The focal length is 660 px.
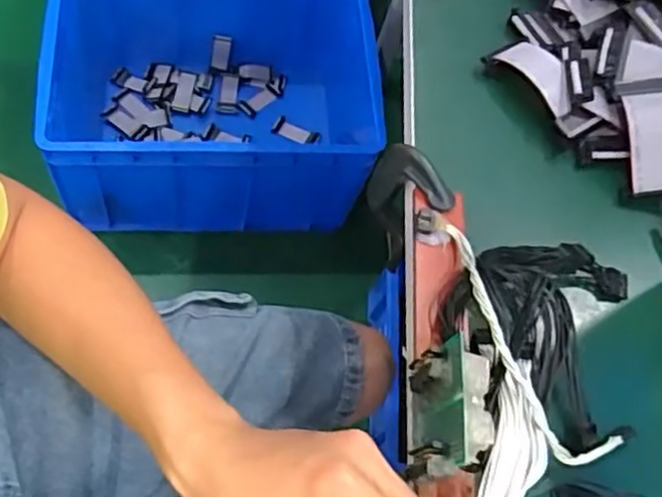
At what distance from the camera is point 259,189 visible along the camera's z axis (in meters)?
1.125

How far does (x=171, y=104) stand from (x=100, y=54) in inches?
6.94

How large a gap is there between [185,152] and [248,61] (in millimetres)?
486

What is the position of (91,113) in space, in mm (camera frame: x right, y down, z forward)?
(-487, -275, 1277)

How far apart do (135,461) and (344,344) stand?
0.219m

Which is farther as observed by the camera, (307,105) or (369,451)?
(307,105)

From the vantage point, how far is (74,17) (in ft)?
3.885

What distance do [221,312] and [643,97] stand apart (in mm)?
377

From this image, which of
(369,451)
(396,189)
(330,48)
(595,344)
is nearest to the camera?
(369,451)

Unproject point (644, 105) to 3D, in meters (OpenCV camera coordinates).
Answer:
(0.208, -0.096, 0.470)

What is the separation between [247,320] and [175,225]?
64.4 centimetres

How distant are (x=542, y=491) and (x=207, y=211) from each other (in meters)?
0.898

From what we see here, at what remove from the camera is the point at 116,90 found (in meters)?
1.347

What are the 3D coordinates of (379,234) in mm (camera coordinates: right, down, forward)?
(92, -28, 1326)

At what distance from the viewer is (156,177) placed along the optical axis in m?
1.045

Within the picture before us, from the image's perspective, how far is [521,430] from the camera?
14.02 inches

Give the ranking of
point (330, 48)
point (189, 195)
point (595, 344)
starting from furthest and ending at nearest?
1. point (330, 48)
2. point (189, 195)
3. point (595, 344)

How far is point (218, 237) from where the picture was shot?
4.119 feet

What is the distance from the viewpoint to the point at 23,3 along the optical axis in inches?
65.03

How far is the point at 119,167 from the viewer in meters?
1.005

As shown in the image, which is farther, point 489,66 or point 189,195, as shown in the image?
point 189,195

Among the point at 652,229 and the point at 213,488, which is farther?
the point at 652,229

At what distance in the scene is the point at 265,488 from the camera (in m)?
0.308
